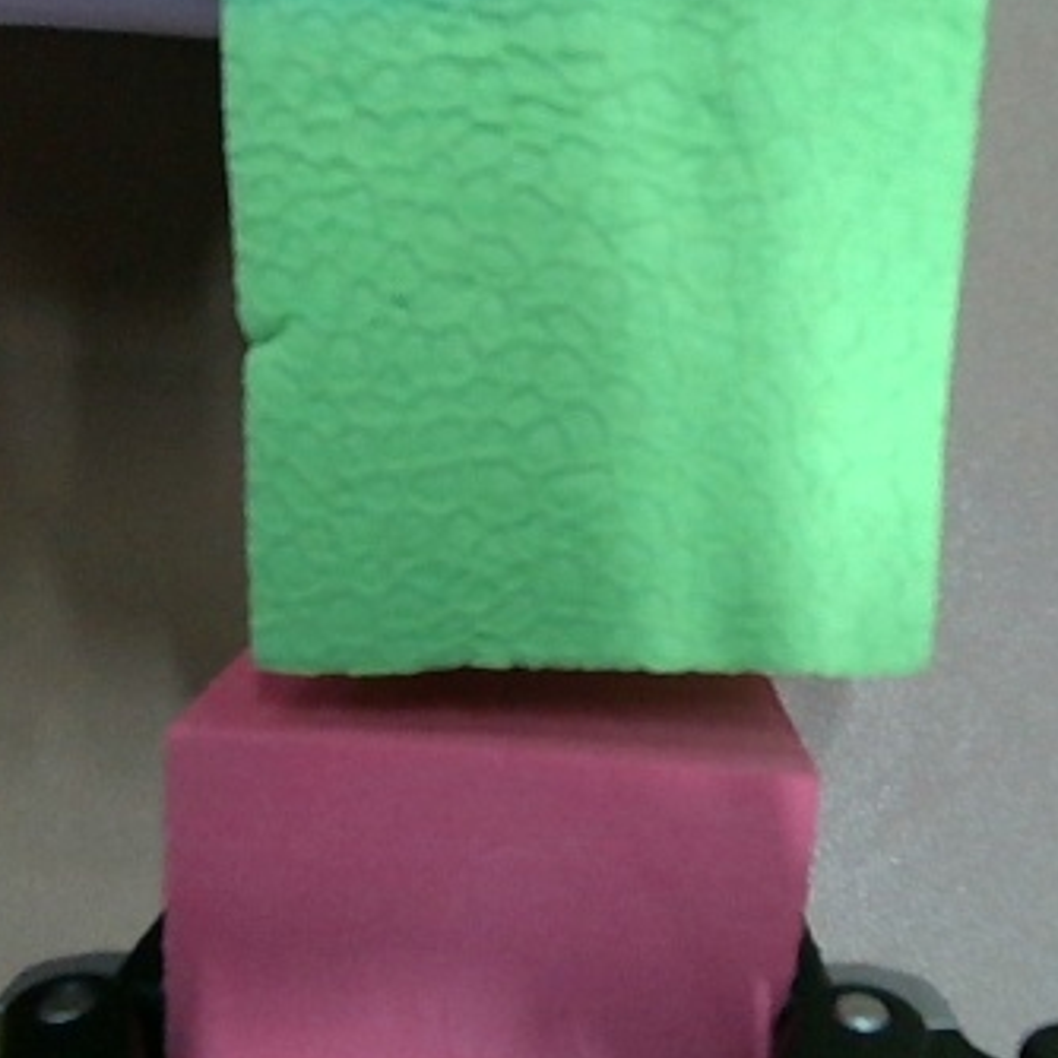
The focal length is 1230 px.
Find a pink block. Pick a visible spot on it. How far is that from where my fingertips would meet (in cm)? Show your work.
Where the fingertips would meet: pixel (496, 933), depth ≈ 16.4 cm
Pink block: pixel (489, 907), depth ≈ 11.4 cm
Forward = object depth − fingertip depth = 11.4 − 16.4 = -5.0 cm
Right of the fingertips ≈ 0.2 cm
Down from the fingertips ≈ -2.1 cm
Total distance = √(forward² + right² + down²) = √((-5.0)² + 0.2² + (-2.1)²) = 5.4 cm
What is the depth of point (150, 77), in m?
0.152
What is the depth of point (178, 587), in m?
0.166
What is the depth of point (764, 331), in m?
0.099
